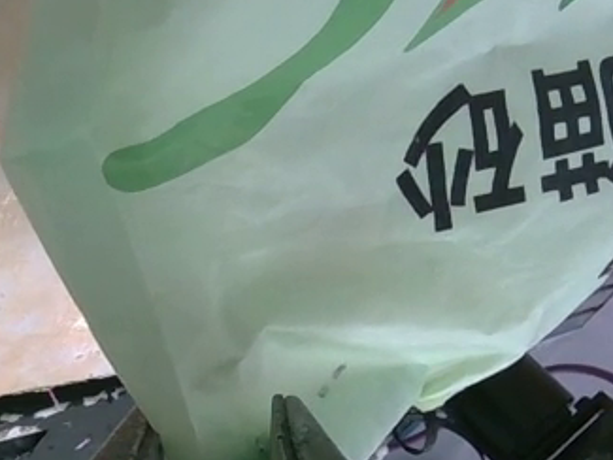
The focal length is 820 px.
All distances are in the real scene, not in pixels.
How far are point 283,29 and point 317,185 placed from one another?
0.028 meters

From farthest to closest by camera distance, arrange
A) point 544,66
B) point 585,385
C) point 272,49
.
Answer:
point 585,385 → point 544,66 → point 272,49

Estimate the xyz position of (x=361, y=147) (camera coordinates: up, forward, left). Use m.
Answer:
(0.014, 0.149, -0.009)

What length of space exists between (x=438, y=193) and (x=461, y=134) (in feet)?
0.038

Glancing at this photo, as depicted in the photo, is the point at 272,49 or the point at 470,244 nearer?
the point at 272,49

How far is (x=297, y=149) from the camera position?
0.140 metres

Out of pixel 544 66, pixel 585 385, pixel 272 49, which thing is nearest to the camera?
pixel 272 49

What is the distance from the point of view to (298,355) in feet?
0.488

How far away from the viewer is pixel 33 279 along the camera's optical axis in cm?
18.1

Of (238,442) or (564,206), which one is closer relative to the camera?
(238,442)

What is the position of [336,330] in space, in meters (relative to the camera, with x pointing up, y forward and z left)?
(-0.019, 0.156, -0.005)

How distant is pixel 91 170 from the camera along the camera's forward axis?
4.66 inches

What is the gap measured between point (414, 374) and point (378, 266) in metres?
0.028

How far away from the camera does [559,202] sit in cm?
18.3

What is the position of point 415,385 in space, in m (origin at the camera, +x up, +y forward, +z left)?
(-0.033, 0.174, -0.023)

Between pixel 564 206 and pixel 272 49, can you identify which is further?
pixel 564 206

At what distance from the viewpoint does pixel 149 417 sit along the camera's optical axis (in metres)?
0.124

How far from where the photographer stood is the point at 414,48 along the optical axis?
0.147 meters

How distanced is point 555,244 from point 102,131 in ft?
0.361

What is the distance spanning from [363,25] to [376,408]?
0.246 feet

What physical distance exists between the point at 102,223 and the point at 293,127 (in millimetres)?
37

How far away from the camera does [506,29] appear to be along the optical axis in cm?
15.9

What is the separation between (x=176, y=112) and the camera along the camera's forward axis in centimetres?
12.5
